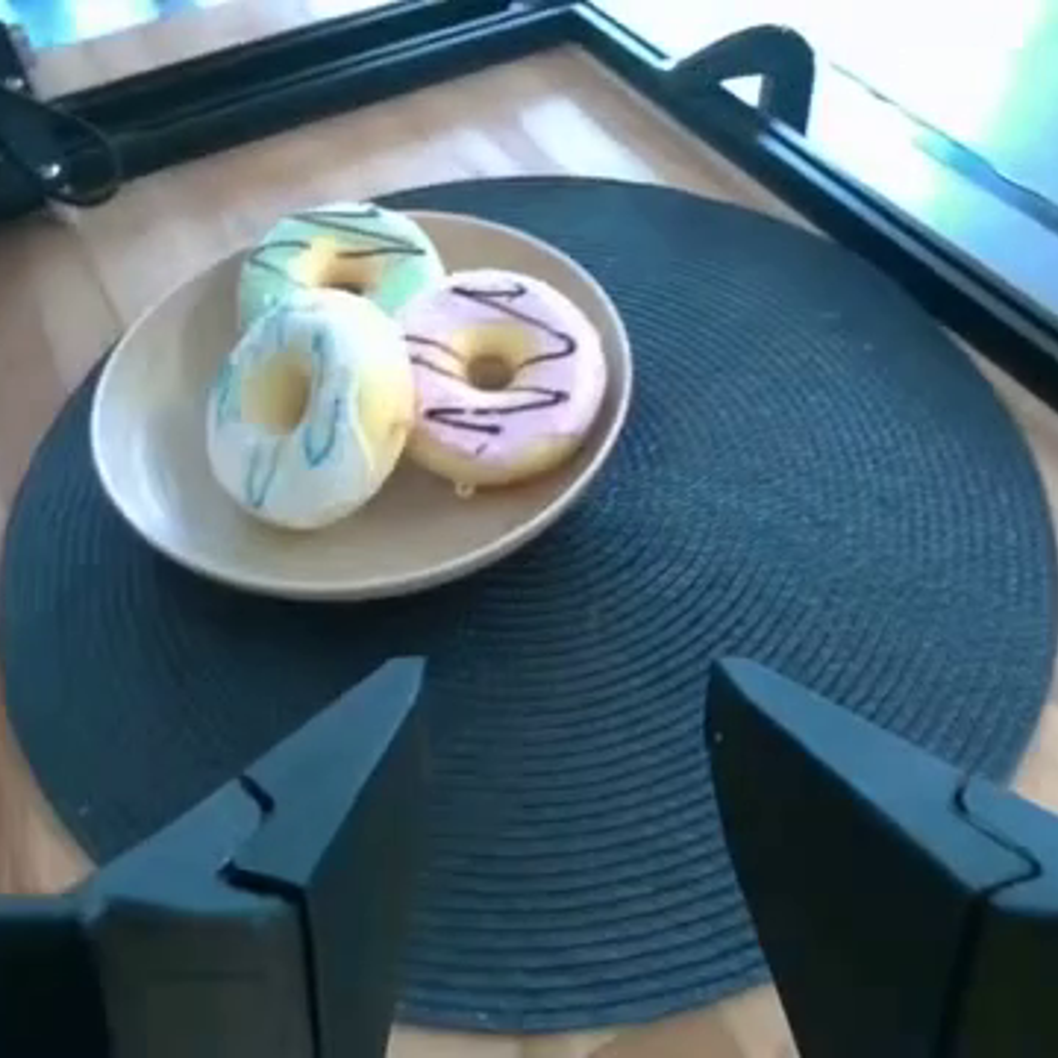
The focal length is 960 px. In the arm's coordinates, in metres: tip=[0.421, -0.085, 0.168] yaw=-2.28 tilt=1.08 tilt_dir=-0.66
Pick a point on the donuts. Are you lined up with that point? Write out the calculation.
Donuts: at (374, 354)
Going straight down, the gripper lands at: (605, 1052)
Gap right in the image ≈ -0.060 m
Gap up in the image ≈ 0.192 m
Image right, in the arm's axes = (cos(yaw), sin(yaw)) = (cos(-2.28), sin(-2.28)) = (-0.651, -0.759)
Image up, in the arm's axes = (-sin(yaw), cos(yaw)) = (0.759, -0.651)
Move = gap right × image right + gap up × image up = -0.060 × (-0.651, -0.759) + 0.192 × (0.759, -0.651) = (0.185, -0.079) m
Goal = tip + move = (0.421, -0.085) + (0.185, -0.079) = (0.606, -0.164) m
Distance to move = √(0.185² + (-0.079)²) = 0.201 m
Lined up (within 0.02 m)? 0.201 ≥ 0.02, so no
